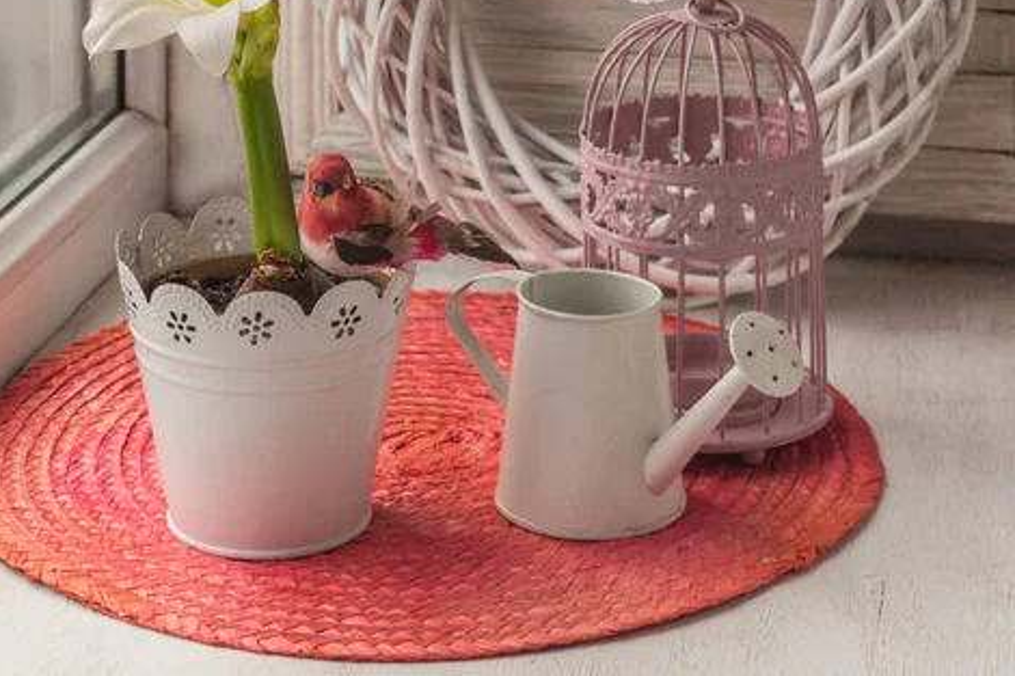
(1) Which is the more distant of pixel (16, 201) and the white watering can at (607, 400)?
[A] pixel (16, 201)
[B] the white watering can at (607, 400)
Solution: A
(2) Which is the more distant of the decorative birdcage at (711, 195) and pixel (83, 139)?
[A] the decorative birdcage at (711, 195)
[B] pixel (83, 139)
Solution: B
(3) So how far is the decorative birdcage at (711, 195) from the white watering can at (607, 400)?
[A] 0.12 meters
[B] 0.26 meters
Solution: A
